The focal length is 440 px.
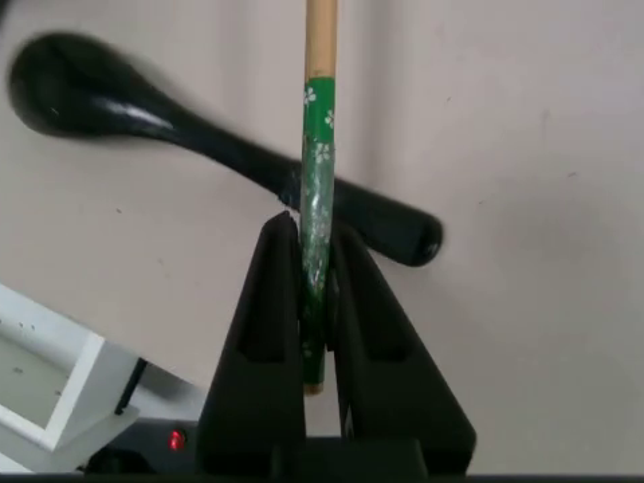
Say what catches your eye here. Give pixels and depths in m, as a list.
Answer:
- chopstick [318,134]: 0.101 m

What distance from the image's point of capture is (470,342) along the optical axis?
6.34 inches

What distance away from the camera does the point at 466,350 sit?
161 millimetres

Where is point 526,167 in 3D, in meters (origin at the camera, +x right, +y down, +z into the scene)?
(0.074, -0.027, 0.168)

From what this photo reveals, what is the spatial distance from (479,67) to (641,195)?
0.242ft

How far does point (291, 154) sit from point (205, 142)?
0.121 feet

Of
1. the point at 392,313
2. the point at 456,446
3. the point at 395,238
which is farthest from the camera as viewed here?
the point at 395,238

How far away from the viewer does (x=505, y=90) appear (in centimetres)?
17.1

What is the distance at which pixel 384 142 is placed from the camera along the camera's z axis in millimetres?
168

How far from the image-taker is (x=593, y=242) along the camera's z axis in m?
0.166

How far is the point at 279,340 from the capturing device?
85mm

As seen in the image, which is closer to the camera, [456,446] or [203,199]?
[456,446]

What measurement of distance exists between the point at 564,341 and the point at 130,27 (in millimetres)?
203

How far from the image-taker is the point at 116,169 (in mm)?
165

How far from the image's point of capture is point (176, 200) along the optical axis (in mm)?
164

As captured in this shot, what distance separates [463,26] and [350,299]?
5.21 inches

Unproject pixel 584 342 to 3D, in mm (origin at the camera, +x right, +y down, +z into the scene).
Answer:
(91, 35, 162)

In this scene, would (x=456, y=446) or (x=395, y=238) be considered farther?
(x=395, y=238)
